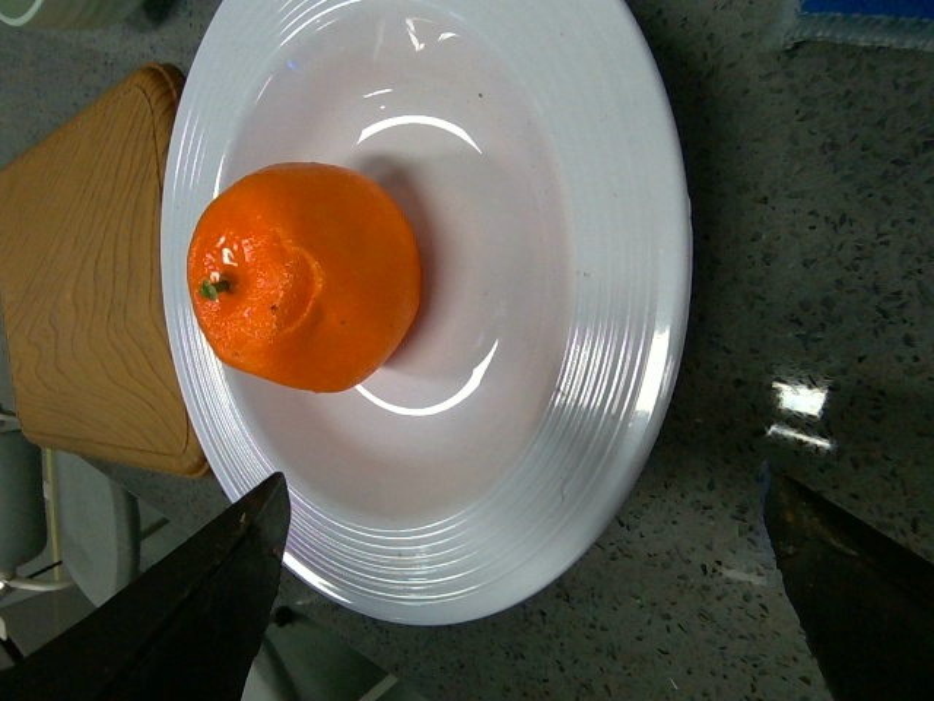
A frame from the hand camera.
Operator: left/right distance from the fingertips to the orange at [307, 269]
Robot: 5.2 centimeters left to line up with the orange at [307, 269].
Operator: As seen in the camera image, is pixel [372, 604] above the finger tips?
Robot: No.
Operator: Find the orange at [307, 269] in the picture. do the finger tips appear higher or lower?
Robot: The finger tips are lower in the picture.
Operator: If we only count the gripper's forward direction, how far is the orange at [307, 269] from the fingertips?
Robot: Estimated 7.3 centimeters.
